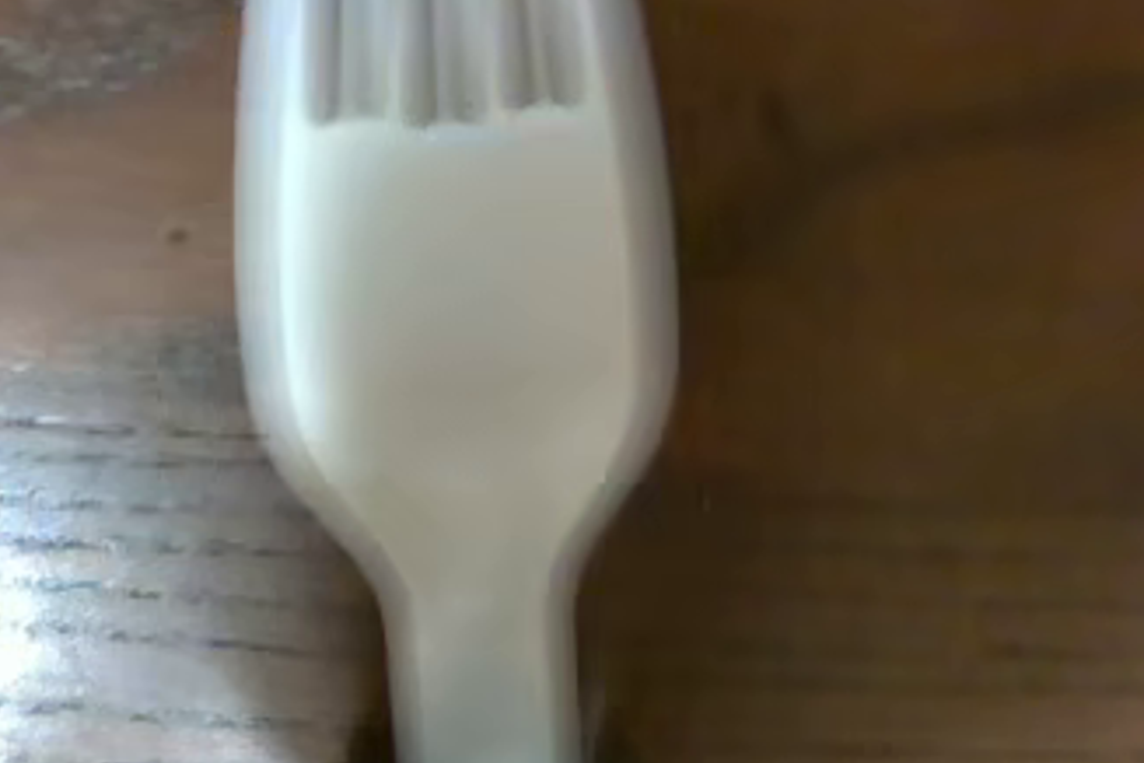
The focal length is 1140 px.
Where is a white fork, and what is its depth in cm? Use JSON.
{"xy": [449, 148], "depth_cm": 7.5}
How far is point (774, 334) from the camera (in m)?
0.085
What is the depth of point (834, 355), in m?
0.085
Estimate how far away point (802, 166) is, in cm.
8.1
